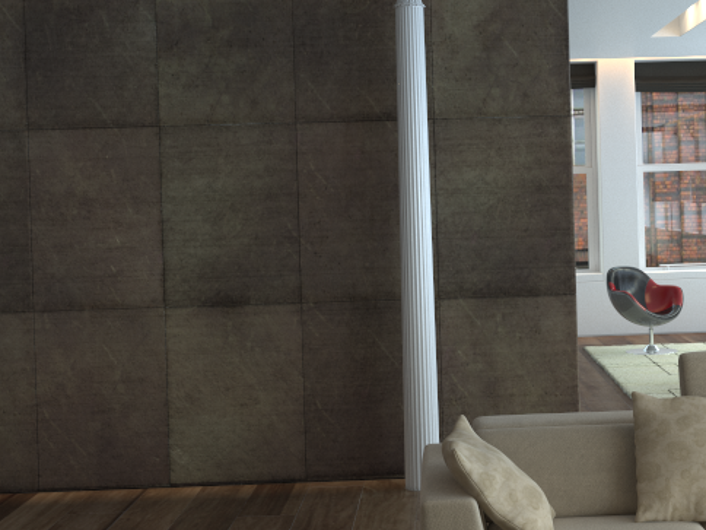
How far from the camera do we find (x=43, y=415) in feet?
24.4

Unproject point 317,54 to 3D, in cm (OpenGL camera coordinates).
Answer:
(-20, 117, -723)

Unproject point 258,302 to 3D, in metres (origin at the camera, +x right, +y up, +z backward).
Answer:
(-0.52, -0.21, -7.32)

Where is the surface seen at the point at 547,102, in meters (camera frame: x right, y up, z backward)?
(1.09, 0.91, -7.15)

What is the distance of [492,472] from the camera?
4327 millimetres

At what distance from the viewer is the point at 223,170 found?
23.9 feet

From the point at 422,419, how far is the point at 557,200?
1.43 metres

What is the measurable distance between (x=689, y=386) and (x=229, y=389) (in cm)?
318

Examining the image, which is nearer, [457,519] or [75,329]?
[457,519]

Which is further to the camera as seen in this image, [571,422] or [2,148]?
[2,148]

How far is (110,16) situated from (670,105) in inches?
331

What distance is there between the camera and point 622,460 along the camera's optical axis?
4757 mm

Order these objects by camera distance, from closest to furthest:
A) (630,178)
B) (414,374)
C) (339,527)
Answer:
(339,527) → (414,374) → (630,178)

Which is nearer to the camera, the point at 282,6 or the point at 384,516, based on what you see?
the point at 384,516

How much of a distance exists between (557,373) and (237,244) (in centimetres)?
193

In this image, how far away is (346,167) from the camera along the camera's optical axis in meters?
7.25

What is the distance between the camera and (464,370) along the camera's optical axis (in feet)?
23.8

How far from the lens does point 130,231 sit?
7350mm

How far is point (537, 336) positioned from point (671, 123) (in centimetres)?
761

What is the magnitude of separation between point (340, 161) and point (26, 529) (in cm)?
248

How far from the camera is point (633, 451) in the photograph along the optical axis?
477 centimetres

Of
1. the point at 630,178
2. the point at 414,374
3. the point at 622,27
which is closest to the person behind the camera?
the point at 414,374

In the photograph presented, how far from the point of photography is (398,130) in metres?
6.97
